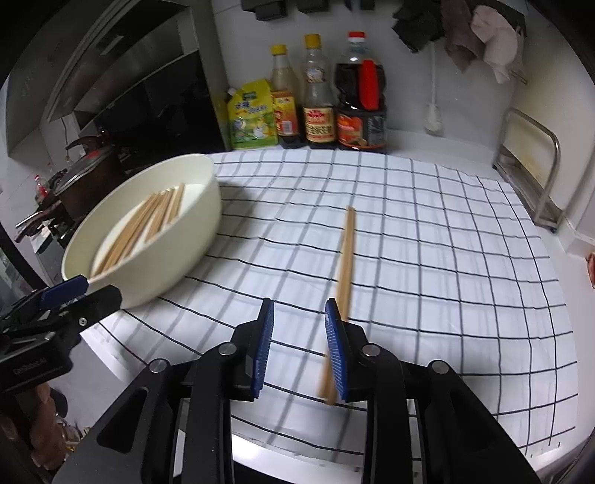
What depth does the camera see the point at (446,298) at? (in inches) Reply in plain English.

The camera sees the point at (446,298) at a depth of 7.7 inches.

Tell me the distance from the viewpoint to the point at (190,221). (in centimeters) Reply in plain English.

The camera sees the point at (190,221) at a depth of 22.1 centimeters.

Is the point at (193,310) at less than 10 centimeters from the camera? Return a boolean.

False

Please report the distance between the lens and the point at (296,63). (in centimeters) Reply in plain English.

The distance from the camera to the point at (296,63) is 35.2 centimeters.

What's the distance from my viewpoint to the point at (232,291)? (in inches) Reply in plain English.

Along the camera's viewing axis, the point at (232,291) is 9.3 inches out.

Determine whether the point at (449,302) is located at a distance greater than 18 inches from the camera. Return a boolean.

False

